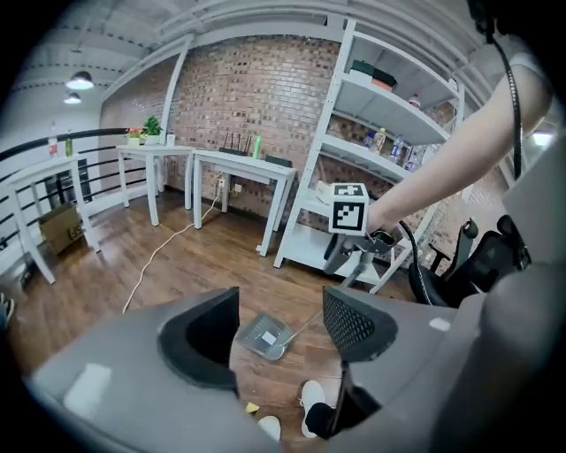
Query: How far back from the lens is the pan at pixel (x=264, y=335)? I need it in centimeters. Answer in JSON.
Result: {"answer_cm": 59.4}
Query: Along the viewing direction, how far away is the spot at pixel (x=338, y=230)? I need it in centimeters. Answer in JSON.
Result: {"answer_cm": 22.7}
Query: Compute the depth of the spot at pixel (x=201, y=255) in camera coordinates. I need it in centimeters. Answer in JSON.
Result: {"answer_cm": 94.5}
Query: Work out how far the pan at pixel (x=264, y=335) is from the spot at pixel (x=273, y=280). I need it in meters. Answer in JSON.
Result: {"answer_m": 0.415}
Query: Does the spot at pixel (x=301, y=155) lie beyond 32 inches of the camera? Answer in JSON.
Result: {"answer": true}
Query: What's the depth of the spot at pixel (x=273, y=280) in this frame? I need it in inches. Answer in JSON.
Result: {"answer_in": 38.1}
